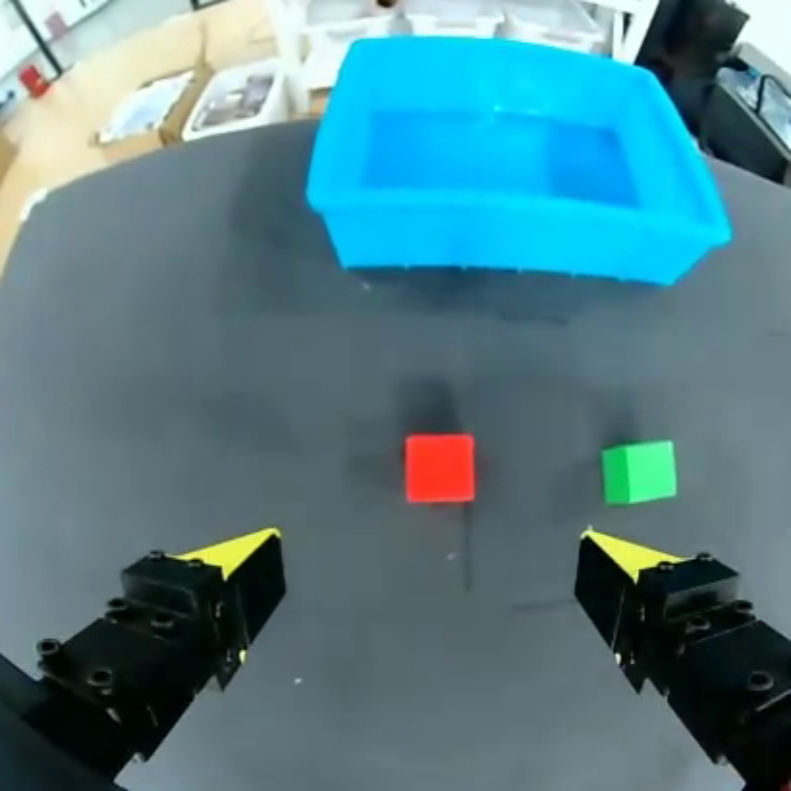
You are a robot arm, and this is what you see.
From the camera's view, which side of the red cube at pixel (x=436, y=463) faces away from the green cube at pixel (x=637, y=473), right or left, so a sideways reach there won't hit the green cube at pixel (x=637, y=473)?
left
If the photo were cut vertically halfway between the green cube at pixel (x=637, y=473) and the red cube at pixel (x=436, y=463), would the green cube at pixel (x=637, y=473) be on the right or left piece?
right
